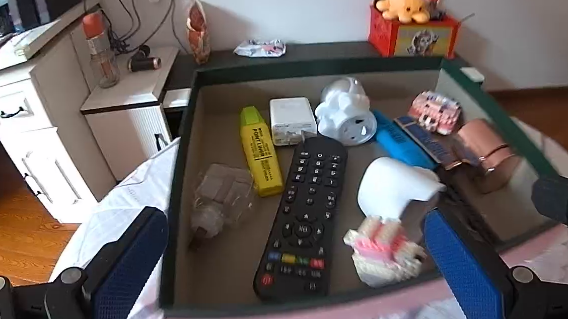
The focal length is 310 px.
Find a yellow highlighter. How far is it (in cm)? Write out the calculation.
Position in the image: (257, 145)
Edge pixels: (244, 154), (274, 147)
Size in pixels = √((274 - 244)² + (154 - 147)²) = 31 px
Actual size ≈ 2.6 cm
Distance from the camera = focal length · actual size / size in pixels = 310 · 2.6 / 31 = 26.0 cm
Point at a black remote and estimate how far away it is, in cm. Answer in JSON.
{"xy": [294, 268], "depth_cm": 17.3}
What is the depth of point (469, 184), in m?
0.23
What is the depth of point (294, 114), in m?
0.27
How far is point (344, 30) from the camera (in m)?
1.25
